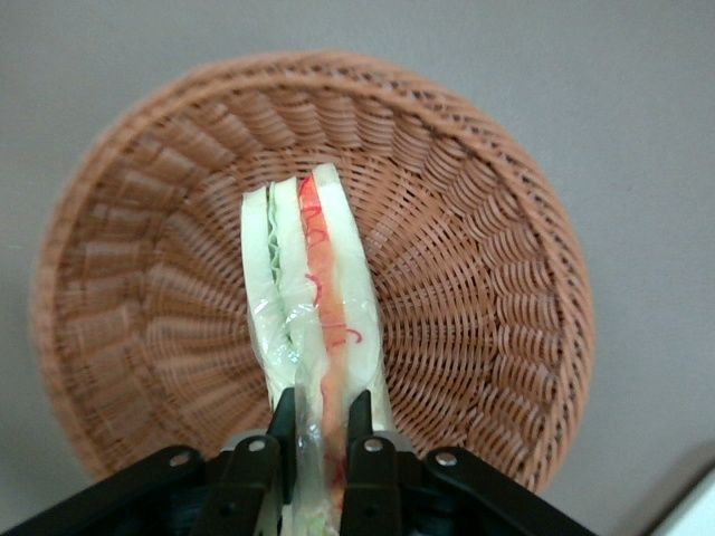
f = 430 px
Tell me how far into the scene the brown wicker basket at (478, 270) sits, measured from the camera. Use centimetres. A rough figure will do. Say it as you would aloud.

Twenty-five centimetres.

